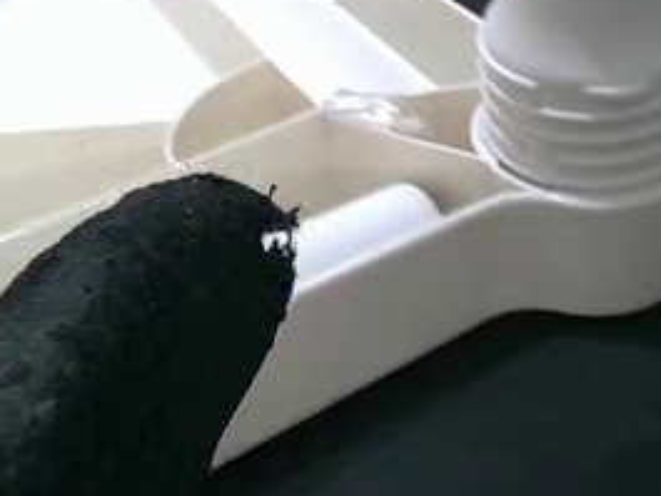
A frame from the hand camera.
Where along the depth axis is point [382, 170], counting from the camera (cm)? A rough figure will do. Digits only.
22
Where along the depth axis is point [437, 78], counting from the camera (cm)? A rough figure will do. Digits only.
27
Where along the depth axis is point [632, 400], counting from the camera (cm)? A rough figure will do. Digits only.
19
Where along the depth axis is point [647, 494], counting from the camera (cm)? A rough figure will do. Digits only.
18
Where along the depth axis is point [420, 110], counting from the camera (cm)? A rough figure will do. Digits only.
22
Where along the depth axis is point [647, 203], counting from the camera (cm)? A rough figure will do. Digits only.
19
